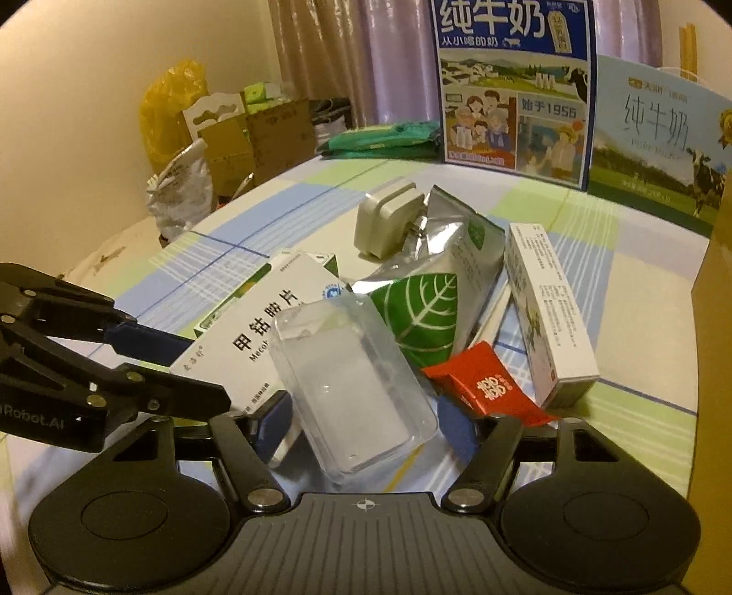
Camera-to-white adapter at (386, 217) range?
About 26.4 cm.

distance camera pixel (195, 136)
About 112.8 cm.

Given 10 cm, is the long white ointment box at (549, 320) nearer the camera than that? (Y/N)
N.

i need the depth for the red packet at (485, 384)
About 16.9 cm.

